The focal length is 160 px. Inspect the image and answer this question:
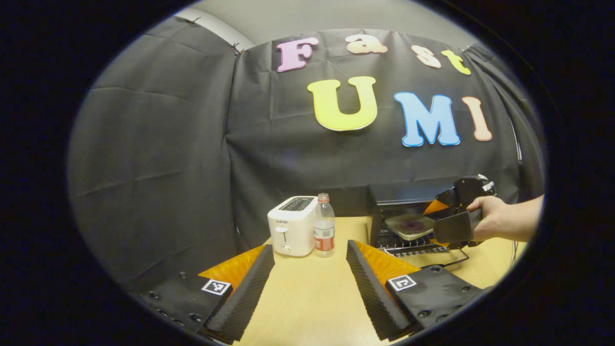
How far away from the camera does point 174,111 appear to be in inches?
20.74

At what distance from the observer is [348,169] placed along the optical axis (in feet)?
2.48

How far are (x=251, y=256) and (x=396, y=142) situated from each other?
78.5 cm

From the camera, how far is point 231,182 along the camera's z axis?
88.0cm

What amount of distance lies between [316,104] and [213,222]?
85.0 cm

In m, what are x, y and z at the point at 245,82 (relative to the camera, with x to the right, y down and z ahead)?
(-0.410, -0.690, 0.861)

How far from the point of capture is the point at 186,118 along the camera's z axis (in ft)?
1.95

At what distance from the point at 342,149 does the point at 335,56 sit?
27.44 inches

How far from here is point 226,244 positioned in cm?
69.1

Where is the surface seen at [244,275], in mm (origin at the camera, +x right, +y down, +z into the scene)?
(-43, 80, 83)

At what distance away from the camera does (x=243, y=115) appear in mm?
836

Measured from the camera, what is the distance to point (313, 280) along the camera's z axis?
34.9 centimetres

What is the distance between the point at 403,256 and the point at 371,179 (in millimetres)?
444

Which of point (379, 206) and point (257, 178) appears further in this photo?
point (257, 178)

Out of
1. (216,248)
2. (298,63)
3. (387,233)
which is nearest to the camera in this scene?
(387,233)

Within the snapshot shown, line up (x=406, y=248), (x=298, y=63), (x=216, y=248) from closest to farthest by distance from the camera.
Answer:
(x=406, y=248)
(x=216, y=248)
(x=298, y=63)

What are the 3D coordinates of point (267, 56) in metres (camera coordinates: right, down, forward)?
(-0.280, -0.958, 0.844)

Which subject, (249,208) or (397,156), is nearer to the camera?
(397,156)

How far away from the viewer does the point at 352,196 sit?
2.505ft

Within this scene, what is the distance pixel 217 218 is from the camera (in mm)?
691

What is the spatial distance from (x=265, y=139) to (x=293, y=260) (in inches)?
26.09

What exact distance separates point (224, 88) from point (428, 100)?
1.23 m

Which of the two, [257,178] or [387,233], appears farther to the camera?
[257,178]
